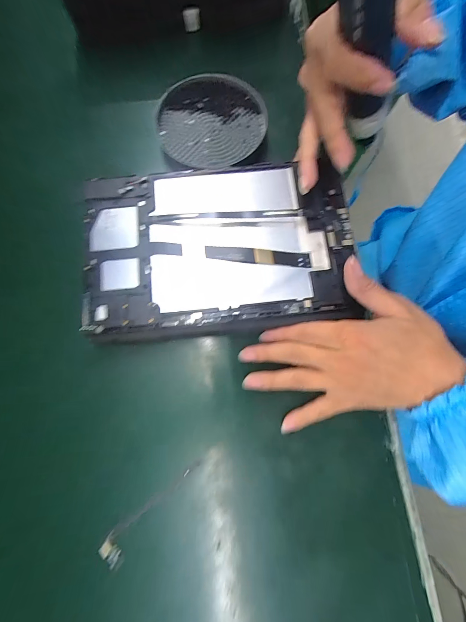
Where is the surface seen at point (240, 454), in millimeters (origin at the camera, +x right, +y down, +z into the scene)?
(7, 122, 232)

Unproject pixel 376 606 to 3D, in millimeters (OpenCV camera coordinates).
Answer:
(111, 229, 211)

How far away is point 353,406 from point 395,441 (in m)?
0.056

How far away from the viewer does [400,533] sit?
0.721ft

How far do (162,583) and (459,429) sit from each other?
249 millimetres

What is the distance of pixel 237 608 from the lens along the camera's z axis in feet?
0.690

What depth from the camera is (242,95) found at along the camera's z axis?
29.5 cm

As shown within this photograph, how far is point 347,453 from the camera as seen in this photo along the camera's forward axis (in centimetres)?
23.0

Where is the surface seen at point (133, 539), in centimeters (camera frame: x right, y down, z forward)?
(-8.1, 18.5, 22.2)

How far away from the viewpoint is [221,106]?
0.976 feet

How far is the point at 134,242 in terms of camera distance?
24.8cm

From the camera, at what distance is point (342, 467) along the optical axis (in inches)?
8.99

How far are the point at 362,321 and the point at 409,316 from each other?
3.2cm

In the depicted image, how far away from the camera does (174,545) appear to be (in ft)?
0.725

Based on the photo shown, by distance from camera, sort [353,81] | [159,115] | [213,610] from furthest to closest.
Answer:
1. [159,115]
2. [213,610]
3. [353,81]

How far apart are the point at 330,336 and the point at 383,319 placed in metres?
0.041

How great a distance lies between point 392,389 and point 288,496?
0.395 ft

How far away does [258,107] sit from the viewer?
29.5 cm

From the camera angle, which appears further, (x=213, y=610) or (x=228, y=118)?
(x=228, y=118)

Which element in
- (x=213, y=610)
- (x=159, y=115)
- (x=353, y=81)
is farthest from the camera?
(x=159, y=115)

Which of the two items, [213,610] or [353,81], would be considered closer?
[353,81]

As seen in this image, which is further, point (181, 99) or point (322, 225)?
point (181, 99)

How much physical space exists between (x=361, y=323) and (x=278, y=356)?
0.235ft
